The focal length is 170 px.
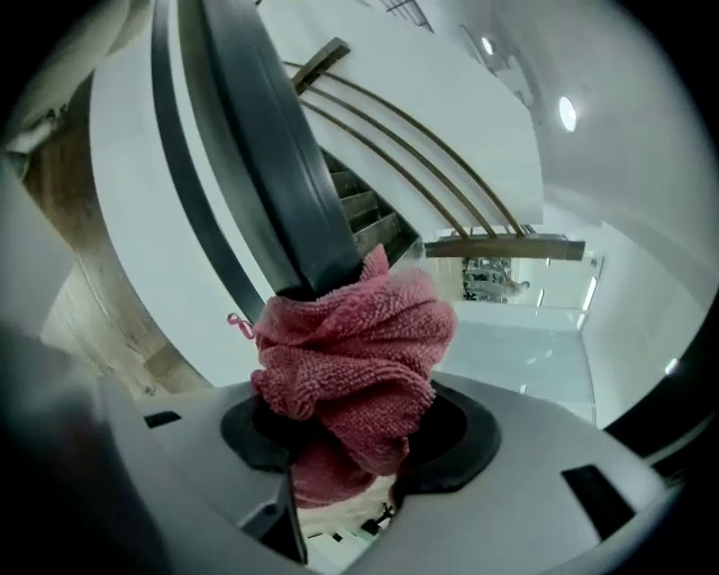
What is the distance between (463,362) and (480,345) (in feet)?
1.431

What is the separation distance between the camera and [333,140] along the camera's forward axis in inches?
55.25

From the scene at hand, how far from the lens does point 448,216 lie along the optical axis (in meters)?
1.266

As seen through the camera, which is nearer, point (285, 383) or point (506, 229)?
point (285, 383)

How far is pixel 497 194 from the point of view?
3.190ft

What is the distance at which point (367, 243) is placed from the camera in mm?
1163

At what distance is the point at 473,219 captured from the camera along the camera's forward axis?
3.830 feet

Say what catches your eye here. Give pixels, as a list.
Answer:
- red terry cloth [360, 361]

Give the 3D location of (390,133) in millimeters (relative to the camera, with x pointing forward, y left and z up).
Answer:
(1126, -280, 1237)

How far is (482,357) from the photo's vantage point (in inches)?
86.36

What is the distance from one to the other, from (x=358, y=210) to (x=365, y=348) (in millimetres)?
1384

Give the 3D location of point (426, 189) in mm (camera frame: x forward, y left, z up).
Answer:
(1252, -579, 776)

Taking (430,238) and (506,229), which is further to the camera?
(430,238)

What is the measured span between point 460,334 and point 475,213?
2.366 metres

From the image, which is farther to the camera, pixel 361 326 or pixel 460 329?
pixel 460 329

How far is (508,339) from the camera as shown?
2202 millimetres

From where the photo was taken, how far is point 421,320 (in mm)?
66

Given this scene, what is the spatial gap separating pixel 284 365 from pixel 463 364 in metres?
3.045
